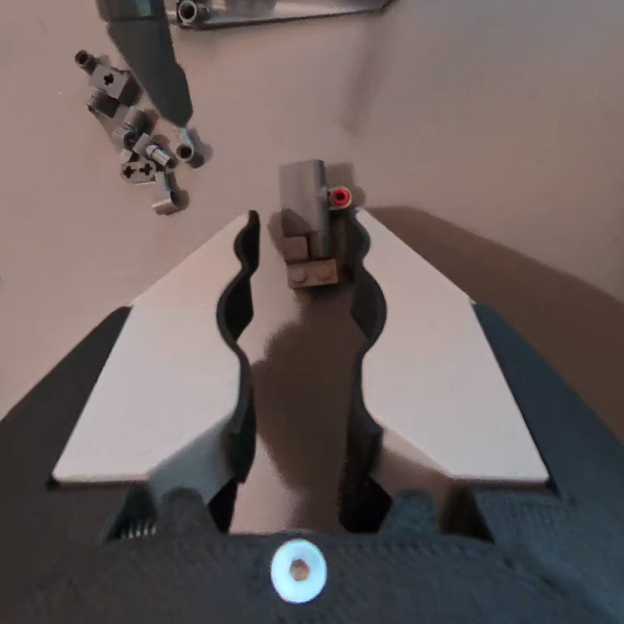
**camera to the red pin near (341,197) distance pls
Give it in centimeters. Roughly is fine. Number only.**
15

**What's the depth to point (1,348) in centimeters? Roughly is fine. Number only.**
18

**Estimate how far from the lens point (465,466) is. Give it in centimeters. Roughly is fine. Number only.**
7

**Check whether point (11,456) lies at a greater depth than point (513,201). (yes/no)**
no

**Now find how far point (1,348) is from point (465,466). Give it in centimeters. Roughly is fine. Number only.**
19

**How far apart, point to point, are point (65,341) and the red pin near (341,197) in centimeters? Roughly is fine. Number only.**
12

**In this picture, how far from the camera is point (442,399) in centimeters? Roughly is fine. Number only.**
8

